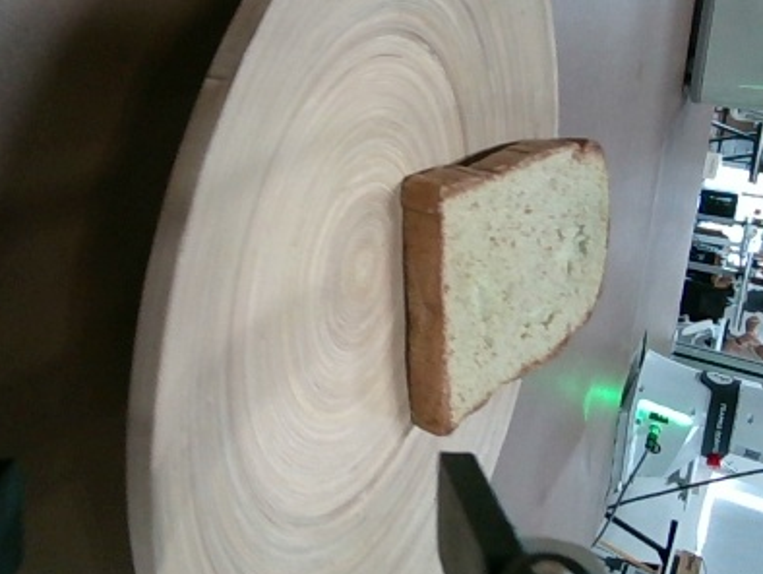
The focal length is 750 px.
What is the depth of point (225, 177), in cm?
17.4
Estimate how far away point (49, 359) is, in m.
0.184
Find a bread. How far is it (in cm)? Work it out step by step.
Location: (502, 225)
Opposite edges: (503, 147), (511, 378)
Apparent size = sqrt((511 - 503)^2 + (378 - 147)^2) = 231 px
True size: about 10.9 cm
Distance from the camera = focal length * true size / apparent size = 750 * 10.9 / 231 = 35.4 cm
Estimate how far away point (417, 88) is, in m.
0.300
